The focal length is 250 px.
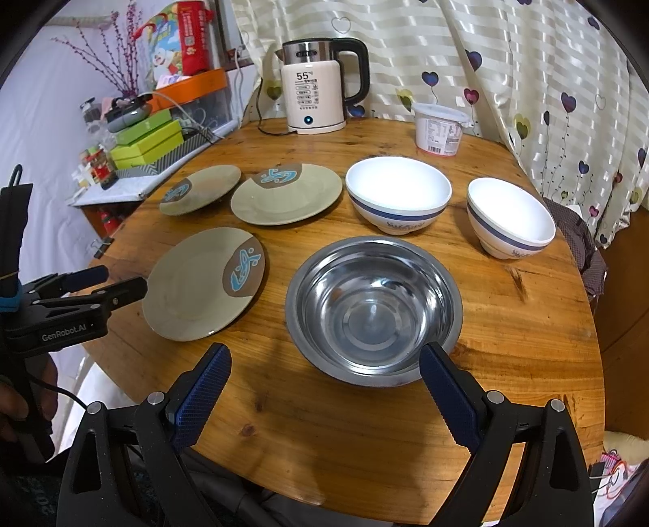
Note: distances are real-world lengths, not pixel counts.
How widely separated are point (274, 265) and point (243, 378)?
0.120 metres

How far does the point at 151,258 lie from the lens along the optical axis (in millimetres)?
288

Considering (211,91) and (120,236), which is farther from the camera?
(211,91)

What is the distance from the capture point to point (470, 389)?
71 millimetres

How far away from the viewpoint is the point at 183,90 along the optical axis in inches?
19.49

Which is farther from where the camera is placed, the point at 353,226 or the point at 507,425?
the point at 353,226

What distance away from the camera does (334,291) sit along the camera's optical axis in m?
0.212

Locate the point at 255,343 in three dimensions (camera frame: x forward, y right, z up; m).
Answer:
(0.202, -0.058, -0.058)

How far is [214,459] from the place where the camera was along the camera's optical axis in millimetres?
137

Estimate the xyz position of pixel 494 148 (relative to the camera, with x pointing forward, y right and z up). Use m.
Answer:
(0.457, 0.426, 0.316)

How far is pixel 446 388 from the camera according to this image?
0.265ft

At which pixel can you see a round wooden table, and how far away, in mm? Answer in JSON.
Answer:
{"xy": [527, 333], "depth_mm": 175}

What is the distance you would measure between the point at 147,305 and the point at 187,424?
0.708 feet

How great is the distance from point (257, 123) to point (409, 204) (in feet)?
2.016

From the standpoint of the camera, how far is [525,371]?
15.3 centimetres

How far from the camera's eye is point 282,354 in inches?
7.60

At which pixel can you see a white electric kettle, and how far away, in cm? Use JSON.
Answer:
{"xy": [312, 101], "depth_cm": 45.2}

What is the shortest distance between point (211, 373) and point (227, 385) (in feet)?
0.357

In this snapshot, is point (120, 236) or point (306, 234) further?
point (120, 236)
